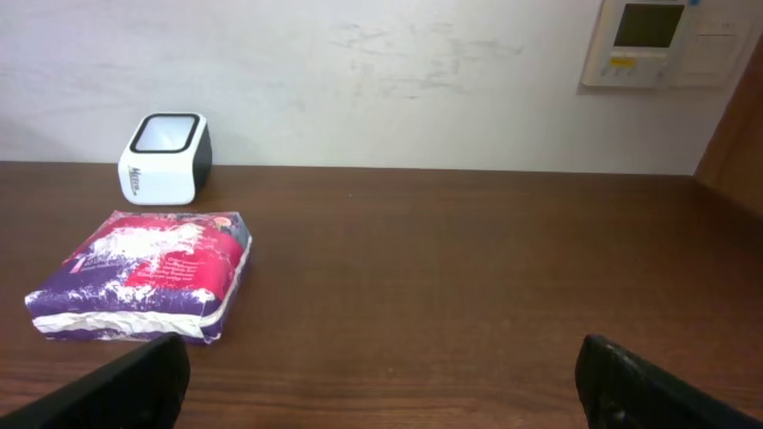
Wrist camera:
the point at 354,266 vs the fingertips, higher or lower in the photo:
Higher
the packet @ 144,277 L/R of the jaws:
Left
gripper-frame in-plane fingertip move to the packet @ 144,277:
17.4 cm to the left / 9.0 cm down
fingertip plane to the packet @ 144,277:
16.6 cm
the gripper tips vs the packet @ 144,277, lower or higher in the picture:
Lower
